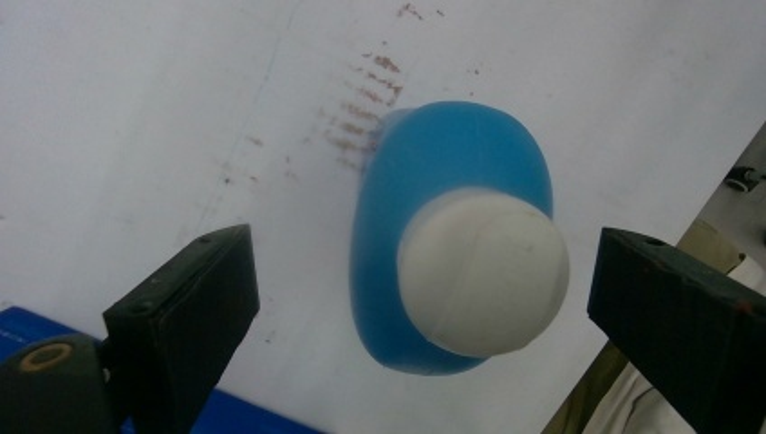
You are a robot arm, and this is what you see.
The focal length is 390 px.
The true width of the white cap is 1.2 inches.
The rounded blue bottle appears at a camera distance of 3.5 inches.
